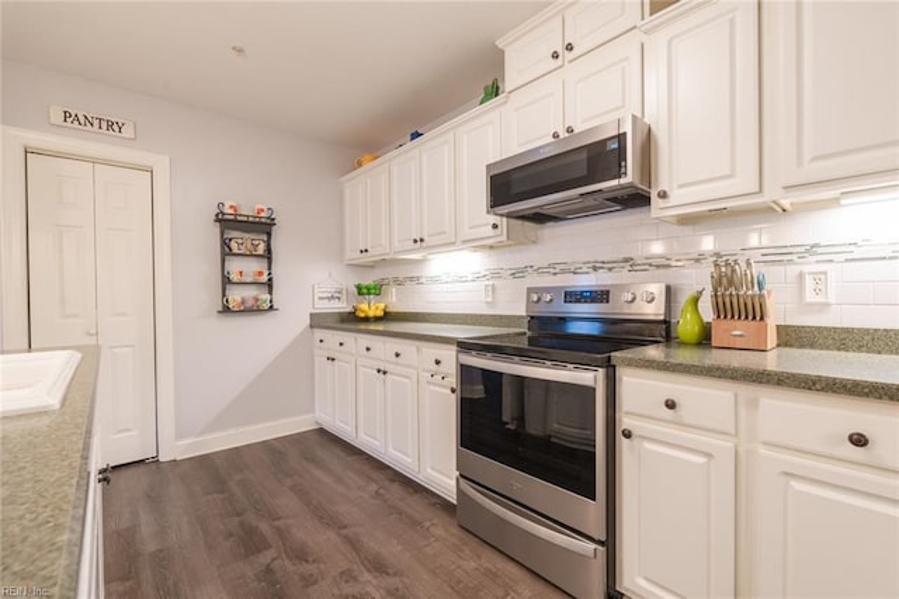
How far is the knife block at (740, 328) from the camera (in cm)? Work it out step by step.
Edges: (711, 323), (775, 323)
True size ≈ 23.5 cm
Apparent size = 775 - 711 = 64 px
Focal length ≈ 430 px
Distance = focal length · true size / apparent size = 430 · 23.5 / 64 = 157.9 cm
